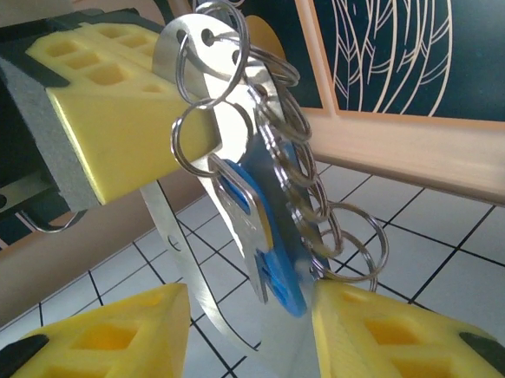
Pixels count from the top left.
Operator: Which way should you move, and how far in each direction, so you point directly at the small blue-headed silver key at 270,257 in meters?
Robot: right: 0.005 m, then up: 0.014 m
